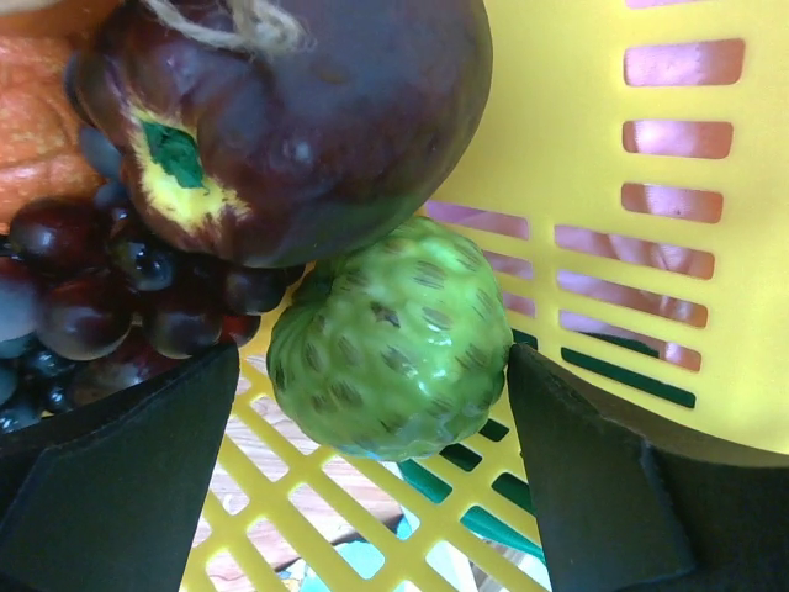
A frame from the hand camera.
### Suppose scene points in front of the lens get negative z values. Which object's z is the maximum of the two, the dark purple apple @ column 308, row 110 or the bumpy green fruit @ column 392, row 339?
The dark purple apple

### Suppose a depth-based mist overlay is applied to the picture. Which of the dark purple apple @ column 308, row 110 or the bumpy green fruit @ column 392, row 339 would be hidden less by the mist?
The dark purple apple

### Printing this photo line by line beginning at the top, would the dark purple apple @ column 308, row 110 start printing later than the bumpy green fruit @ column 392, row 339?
No

